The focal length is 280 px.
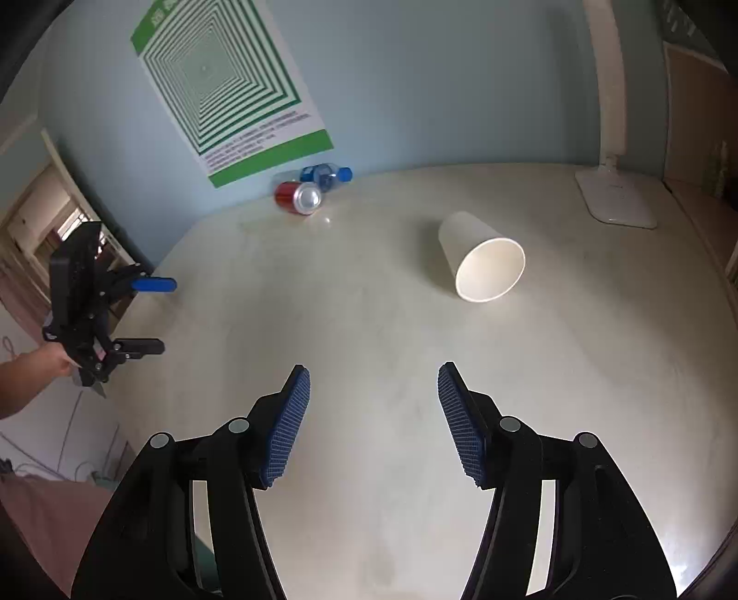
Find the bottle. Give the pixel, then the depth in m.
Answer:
(325,174), 0.541 m

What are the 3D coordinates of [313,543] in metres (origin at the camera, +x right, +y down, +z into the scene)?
(-0.047, 0.195, 0.165)

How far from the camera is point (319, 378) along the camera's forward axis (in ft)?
0.901

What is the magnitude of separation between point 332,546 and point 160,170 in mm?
1189

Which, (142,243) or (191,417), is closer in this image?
(191,417)

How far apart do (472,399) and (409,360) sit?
0.165 m

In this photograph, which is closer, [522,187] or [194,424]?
[194,424]

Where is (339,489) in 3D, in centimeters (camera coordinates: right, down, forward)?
(-2.6, 15.2, 19.4)

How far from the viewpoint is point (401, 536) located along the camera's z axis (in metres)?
0.155

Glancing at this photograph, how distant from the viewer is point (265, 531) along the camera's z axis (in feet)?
0.589

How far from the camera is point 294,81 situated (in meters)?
0.431

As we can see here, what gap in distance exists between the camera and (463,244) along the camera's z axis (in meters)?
0.240

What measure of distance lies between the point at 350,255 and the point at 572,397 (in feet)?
1.046

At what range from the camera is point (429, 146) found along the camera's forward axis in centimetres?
47.4

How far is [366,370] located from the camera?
0.858 ft

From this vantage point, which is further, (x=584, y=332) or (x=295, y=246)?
(x=295, y=246)

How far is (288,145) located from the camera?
57.0 centimetres

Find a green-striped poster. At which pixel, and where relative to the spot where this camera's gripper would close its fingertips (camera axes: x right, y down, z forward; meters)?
(225,87), offset (-0.345, -0.547, 0.333)

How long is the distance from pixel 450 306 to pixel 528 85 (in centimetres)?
40.1

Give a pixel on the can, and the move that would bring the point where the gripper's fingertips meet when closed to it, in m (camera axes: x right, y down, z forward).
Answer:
(297,196), offset (-0.138, -0.233, 0.360)
